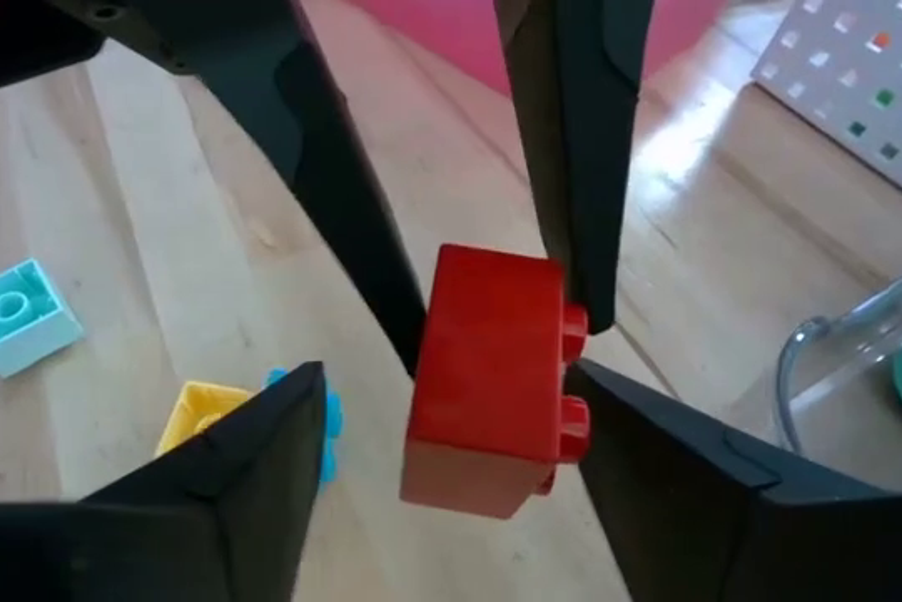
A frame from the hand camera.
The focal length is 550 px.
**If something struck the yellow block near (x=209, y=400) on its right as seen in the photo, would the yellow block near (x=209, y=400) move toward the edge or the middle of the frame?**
The edge.

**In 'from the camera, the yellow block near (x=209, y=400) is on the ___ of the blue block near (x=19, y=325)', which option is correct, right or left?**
Right.

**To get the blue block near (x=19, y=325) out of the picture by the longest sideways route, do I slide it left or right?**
Right.

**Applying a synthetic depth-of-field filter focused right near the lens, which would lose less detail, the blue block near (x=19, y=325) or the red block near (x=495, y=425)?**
The red block.

